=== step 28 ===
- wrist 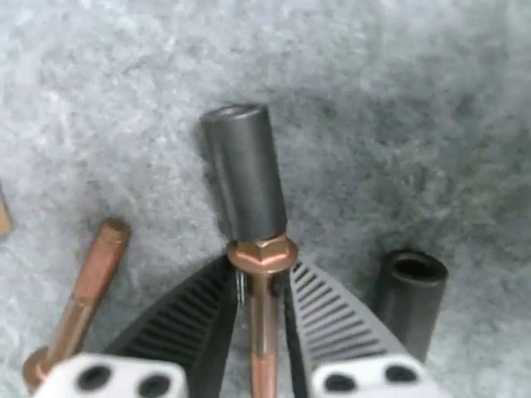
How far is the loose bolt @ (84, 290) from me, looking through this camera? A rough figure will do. 4 inches
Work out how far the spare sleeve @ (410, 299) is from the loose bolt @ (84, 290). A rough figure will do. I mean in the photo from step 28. 4 inches
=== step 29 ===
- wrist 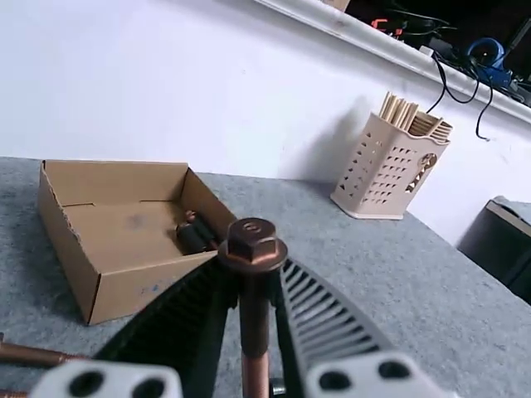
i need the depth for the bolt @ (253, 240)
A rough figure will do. 4 inches
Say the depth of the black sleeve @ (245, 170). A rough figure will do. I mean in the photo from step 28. 4 inches
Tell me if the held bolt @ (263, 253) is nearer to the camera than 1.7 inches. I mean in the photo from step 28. No
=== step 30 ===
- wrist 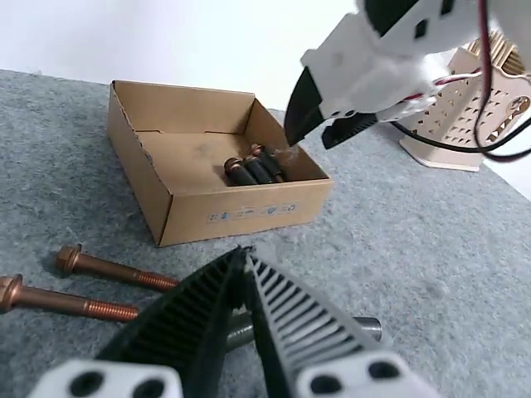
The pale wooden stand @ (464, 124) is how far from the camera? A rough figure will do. 21 inches
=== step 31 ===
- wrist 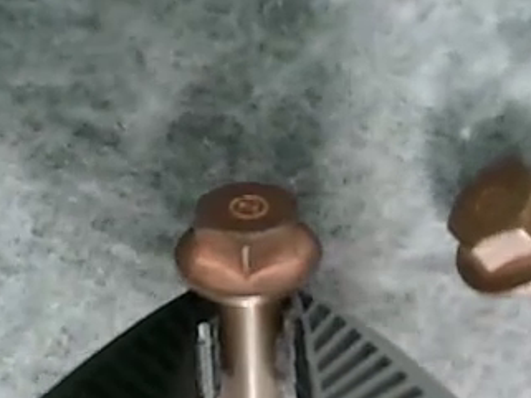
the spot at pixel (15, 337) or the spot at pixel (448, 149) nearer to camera The spot at pixel (448, 149)
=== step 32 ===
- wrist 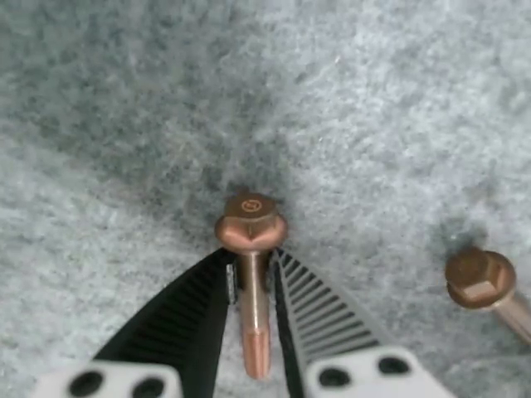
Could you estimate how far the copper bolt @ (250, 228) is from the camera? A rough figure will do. 4 inches
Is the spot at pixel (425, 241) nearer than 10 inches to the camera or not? Yes
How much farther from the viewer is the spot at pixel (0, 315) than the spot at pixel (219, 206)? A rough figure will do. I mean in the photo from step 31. 1 inch
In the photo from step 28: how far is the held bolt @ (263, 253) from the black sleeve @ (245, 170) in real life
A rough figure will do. 1 inch
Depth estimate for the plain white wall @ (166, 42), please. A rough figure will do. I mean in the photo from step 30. 16 inches
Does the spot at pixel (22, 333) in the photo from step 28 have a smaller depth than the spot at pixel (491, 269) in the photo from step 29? Yes
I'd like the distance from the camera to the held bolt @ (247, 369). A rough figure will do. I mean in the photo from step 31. 5 inches
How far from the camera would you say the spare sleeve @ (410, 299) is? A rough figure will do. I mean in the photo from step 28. 4 inches
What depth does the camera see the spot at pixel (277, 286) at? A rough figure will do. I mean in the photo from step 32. 4 inches
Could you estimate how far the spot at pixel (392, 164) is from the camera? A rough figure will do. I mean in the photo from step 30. 21 inches
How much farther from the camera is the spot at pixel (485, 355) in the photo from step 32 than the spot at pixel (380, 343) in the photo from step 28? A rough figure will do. 2 inches
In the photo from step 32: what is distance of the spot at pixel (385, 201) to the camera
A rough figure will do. 5 inches
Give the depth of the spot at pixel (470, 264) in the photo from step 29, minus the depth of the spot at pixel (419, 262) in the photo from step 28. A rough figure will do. 21 inches
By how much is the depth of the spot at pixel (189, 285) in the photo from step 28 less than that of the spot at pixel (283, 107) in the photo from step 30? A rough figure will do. 17 inches
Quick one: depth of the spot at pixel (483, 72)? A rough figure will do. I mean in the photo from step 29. 30 inches
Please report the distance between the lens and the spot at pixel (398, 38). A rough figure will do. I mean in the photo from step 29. 24 inches
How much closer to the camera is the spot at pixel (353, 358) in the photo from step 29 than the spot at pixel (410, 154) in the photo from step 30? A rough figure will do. 20 inches
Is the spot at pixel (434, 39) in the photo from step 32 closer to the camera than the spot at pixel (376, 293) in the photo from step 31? Yes
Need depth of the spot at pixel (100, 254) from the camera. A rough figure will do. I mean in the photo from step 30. 10 inches
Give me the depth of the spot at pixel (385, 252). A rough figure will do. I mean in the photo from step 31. 5 inches
